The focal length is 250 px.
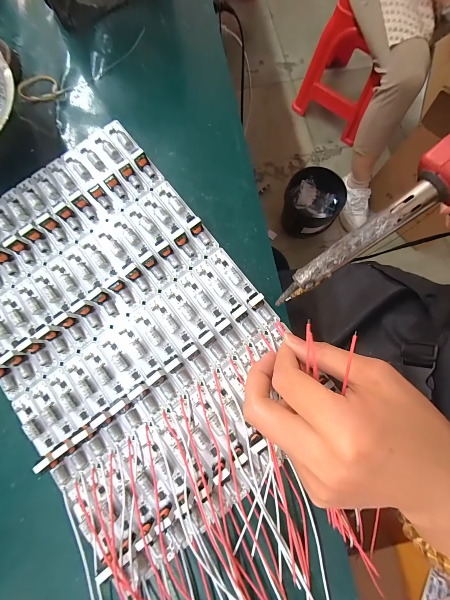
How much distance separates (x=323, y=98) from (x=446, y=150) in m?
1.193

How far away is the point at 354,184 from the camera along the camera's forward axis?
3.057 feet

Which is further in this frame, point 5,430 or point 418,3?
point 418,3

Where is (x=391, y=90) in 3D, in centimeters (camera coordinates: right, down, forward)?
(42.9, -54.0, 64.5)

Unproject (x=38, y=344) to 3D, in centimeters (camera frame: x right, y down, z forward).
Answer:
(-13.9, 3.3, 18.7)

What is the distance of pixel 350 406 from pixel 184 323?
121 mm

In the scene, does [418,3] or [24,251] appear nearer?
[24,251]

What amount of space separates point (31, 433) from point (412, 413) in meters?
0.233

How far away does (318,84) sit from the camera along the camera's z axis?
978 mm

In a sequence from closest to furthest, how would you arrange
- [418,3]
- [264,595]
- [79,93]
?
[264,595] → [79,93] → [418,3]

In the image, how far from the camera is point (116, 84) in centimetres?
24.8

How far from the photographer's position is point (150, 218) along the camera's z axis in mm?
207

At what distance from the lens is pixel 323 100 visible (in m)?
1.021

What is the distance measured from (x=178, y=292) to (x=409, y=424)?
0.158 meters

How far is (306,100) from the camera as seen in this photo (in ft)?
3.434

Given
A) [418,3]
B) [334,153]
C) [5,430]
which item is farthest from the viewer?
[334,153]

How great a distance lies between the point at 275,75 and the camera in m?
1.183

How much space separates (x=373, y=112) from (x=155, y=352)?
2.933 ft

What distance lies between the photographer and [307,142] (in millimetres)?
1132

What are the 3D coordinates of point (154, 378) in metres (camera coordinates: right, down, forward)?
(-0.048, 0.054, 0.173)

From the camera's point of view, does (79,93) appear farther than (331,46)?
No

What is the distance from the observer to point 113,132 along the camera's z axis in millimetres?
223
